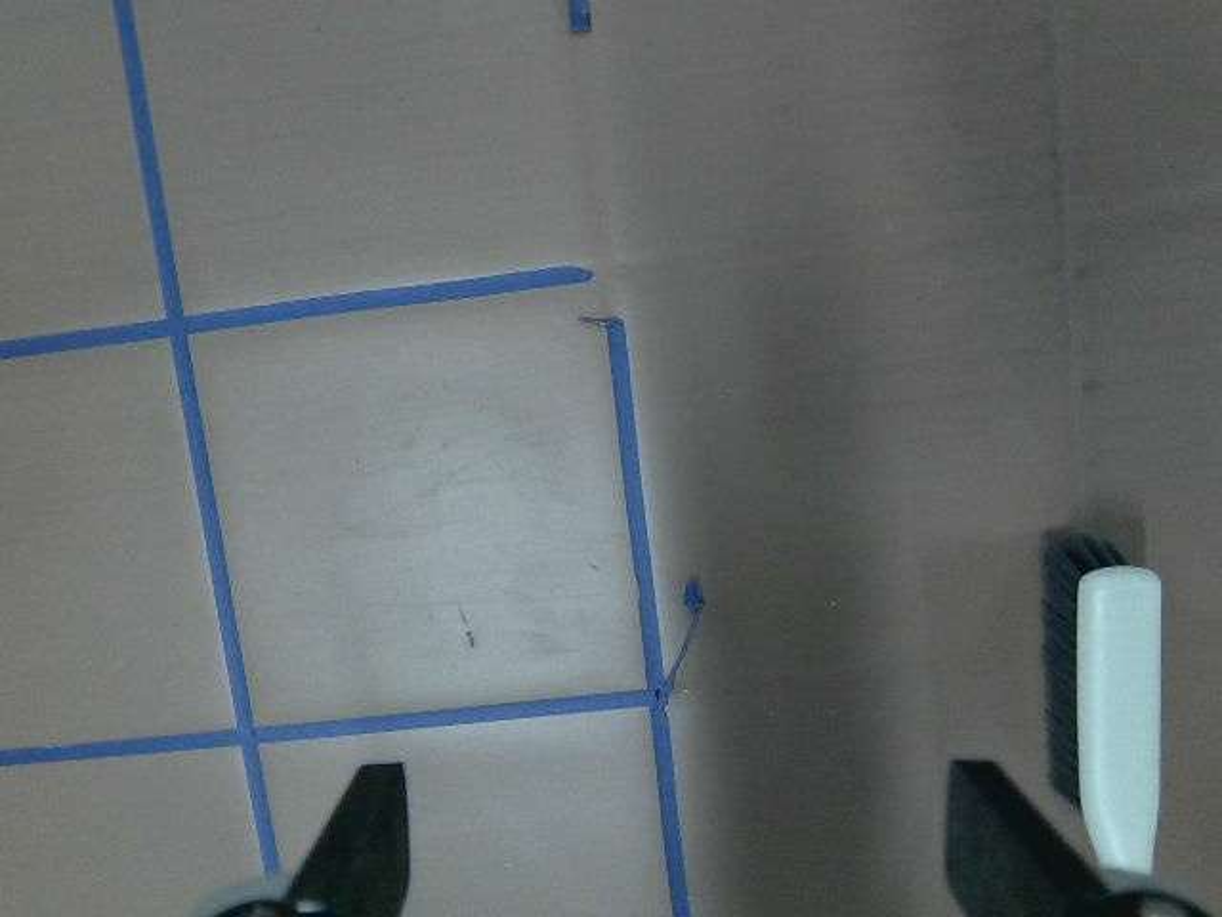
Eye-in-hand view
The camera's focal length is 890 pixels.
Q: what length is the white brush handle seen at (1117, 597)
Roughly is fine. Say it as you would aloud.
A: sixteen centimetres
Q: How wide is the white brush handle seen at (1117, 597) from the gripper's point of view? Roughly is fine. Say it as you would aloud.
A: four centimetres
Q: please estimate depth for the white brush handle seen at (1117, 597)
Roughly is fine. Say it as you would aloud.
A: forty-three centimetres
